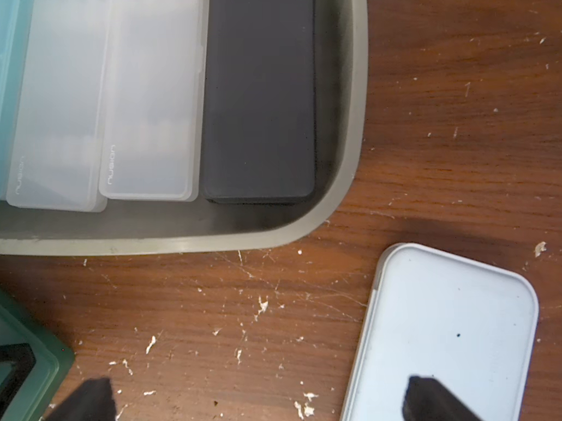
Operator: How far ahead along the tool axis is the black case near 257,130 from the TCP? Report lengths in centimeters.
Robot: It's 16.4 centimeters.
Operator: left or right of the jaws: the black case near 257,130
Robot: Right!
